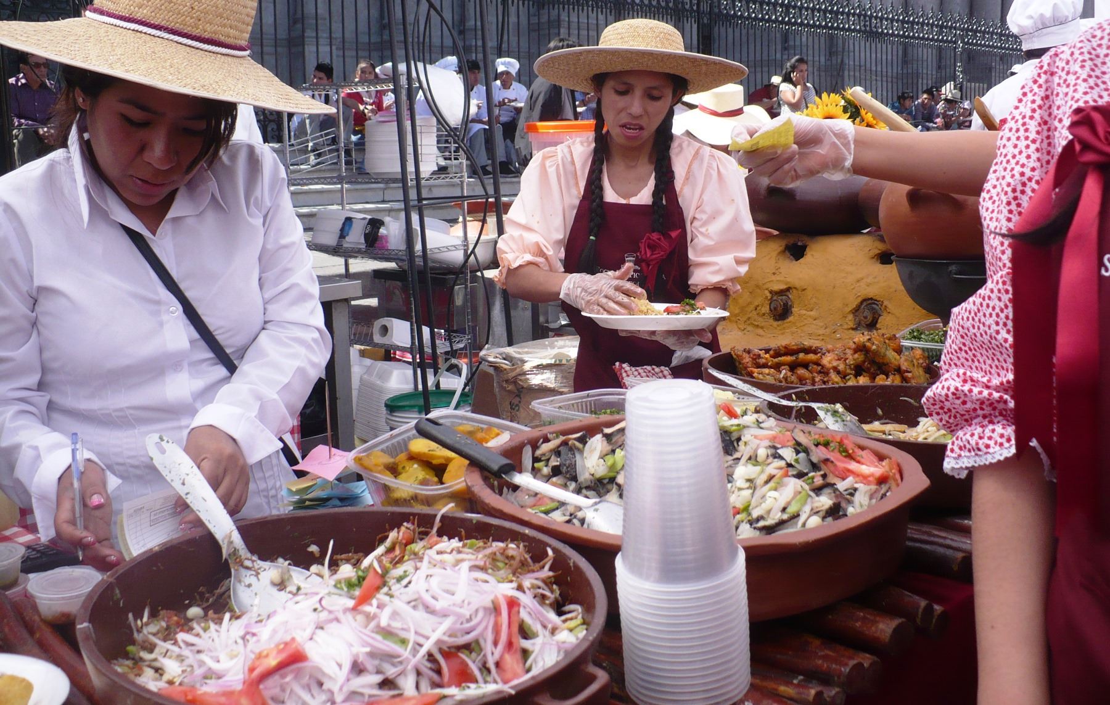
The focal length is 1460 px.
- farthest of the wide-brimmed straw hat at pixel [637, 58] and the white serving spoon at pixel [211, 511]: wide-brimmed straw hat
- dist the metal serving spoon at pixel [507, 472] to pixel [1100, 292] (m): 0.64
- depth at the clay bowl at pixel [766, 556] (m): 1.49
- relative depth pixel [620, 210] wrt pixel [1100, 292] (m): 1.69
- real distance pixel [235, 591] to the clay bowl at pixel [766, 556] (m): 0.55
